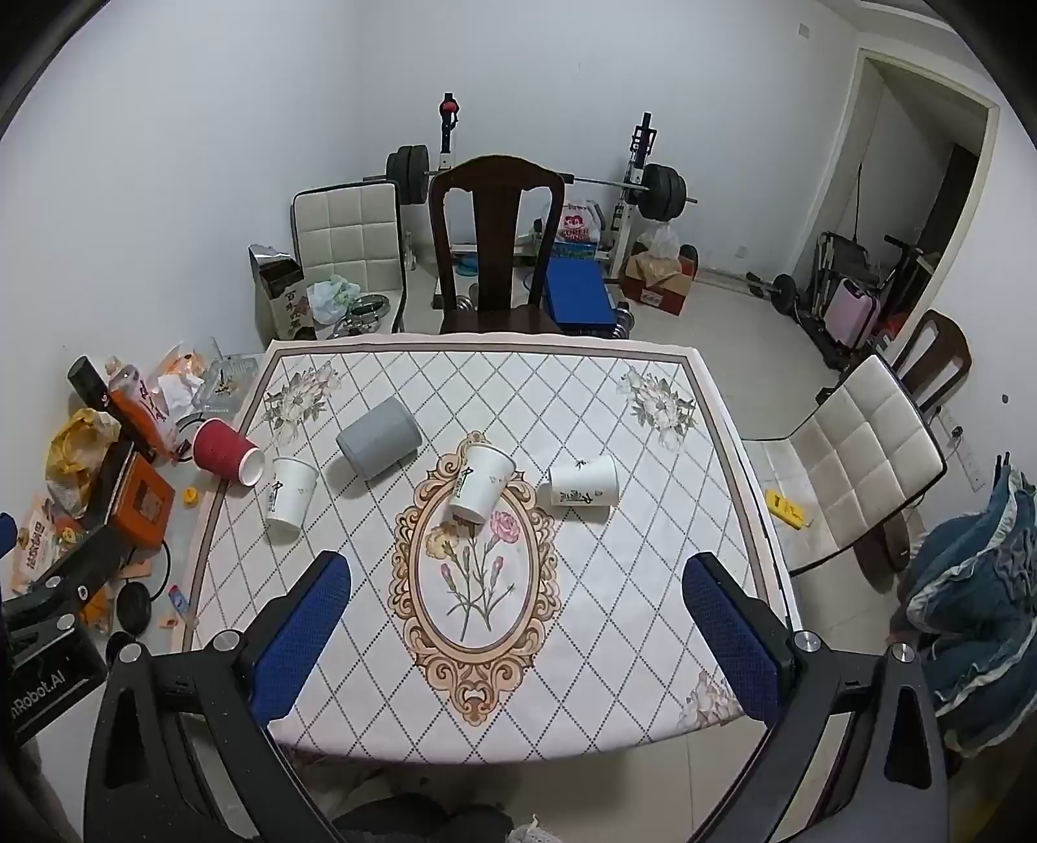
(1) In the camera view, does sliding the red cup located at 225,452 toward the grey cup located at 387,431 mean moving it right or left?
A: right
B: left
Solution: A
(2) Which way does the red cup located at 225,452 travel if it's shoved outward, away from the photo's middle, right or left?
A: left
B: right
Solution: A
